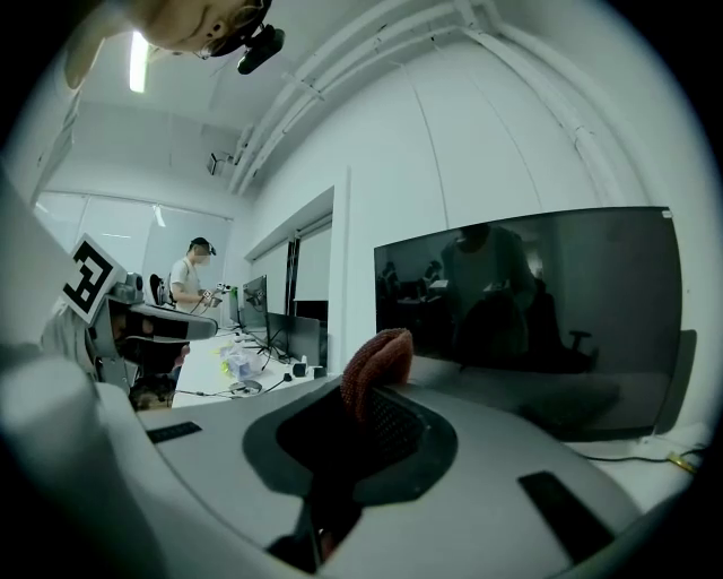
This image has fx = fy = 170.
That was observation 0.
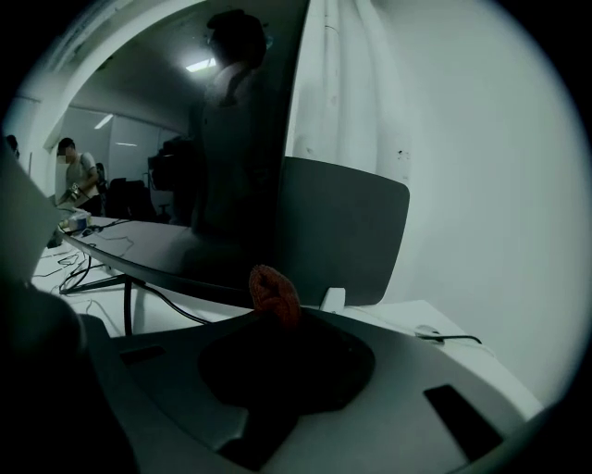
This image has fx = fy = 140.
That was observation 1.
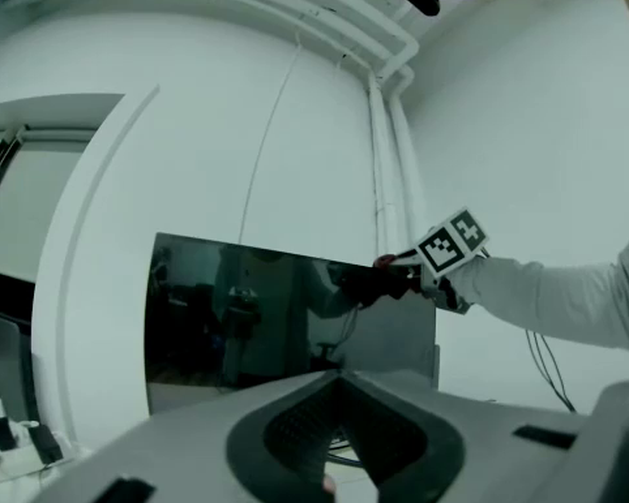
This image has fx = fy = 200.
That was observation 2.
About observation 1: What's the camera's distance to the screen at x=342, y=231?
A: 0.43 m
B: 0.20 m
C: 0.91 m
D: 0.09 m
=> B: 0.20 m
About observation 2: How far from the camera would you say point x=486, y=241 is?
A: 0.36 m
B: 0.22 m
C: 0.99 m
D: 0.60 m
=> B: 0.22 m
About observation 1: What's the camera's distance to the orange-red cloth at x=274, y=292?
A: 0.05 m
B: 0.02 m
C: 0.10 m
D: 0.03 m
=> C: 0.10 m
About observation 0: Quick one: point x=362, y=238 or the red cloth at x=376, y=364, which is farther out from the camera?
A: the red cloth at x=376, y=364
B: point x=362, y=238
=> B: point x=362, y=238
